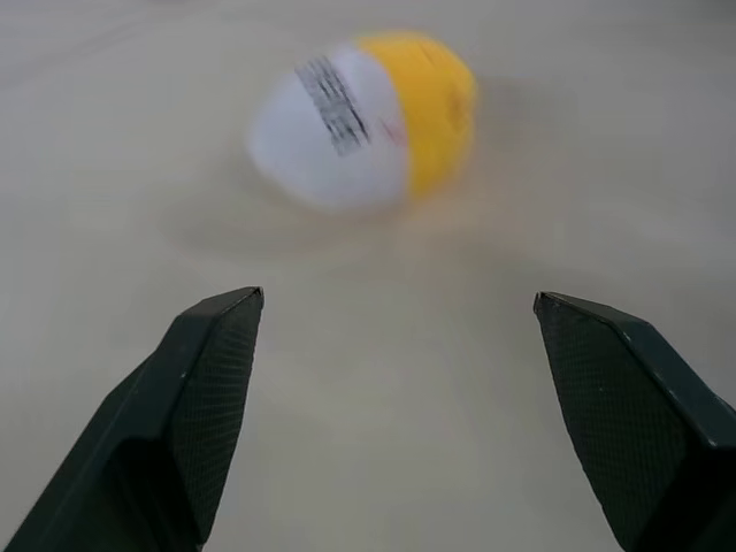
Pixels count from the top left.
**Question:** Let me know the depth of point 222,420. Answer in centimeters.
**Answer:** roughly 7.6 cm

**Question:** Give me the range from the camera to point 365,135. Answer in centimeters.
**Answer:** roughly 18.5 cm

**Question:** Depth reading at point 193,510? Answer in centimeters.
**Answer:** roughly 6.5 cm

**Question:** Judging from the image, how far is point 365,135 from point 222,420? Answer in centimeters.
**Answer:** roughly 13.9 cm

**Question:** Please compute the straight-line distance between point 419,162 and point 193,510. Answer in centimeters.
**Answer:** roughly 16.4 cm

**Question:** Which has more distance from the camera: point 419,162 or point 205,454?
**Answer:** point 419,162

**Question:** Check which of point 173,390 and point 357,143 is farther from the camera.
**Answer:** point 357,143

